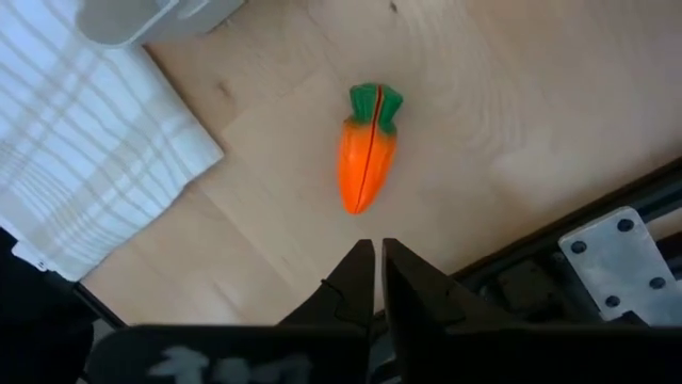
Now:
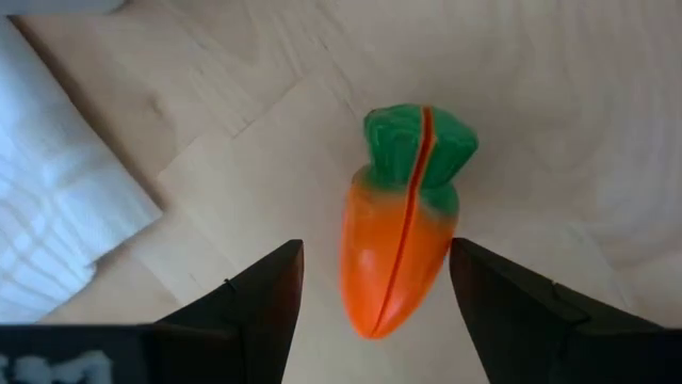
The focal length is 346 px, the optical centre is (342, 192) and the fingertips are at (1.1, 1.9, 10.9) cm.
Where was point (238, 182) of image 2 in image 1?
[272, 132]
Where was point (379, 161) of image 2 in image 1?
[357, 110]
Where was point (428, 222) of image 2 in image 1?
[382, 139]
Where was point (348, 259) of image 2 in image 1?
[343, 163]
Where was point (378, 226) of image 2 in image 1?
[358, 142]
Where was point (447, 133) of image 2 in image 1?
[388, 94]
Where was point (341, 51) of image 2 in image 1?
[335, 57]
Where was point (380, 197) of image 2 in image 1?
[359, 127]
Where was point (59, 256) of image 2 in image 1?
[158, 181]
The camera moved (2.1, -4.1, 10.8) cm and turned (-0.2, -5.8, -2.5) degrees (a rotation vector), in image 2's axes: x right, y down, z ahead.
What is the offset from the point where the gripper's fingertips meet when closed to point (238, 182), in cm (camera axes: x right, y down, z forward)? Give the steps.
Same point in image 1: (272, 132)
Lens distortion: small
With the camera's turn undone = (272, 132) rotated by (0.2, 5.8, 2.5) degrees = (310, 129)
Shift in x = 310 - 238 = 72 px
Pixels from centre = 310 - 342 = -32 px
Depth = (focal length × move right - pixels from centre × move ahead) / shift = (346 × 2.1 - (-32) × 10.8) / 72 = (726.6 - (-345.6)) / 72 = 1072.2 / 72 = 14.9 cm
Right of the camera = (x - centre x) × depth / focal length = (238 - 342) × 14.9 / 346 = -4.5 cm
Down from the camera = (y - centre y) × depth / focal length = (182 - 192) × 14.9 / 346 = -0.4 cm
From the fingertips = (right, down, depth) - fingertips = (-4.5, -0.4, 14.9) - (1.1, 1.9, 10.9) = (-5.6, -2.3, 4.0) cm
Between the fingers? no
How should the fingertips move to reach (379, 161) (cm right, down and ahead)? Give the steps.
Same point in image 1: (357, 110)
Lens distortion: small
With the camera's turn undone = (357, 110) rotated by (0.2, 5.8, 2.5) degrees = (396, 109)
Shift in y = 109 - 161 = -52 px
Pixels from centre = 109 - 192 = -83 px
Depth = (focal length × move down - pixels from centre × move ahead) / shift = (346 × (-4.1) - (-83) × 10.8) / (-52) = (-1418.6 - (-896.4)) / (-52) = -522.2 / (-52) = 10.0 cm
Right of the camera = (x - centre x) × depth / focal length = (379 - 342) × 10.0 / 346 = 1.1 cm
Down from the camera = (y - centre y) × depth / focal length = (161 - 192) × 10.0 / 346 = -0.9 cm
From the fingertips = (right, down, depth) - fingertips = (1.1, -0.9, 10.0) - (1.1, 1.9, 10.9) = (0.0, -2.8, -0.9) cm
Between the fingers? no
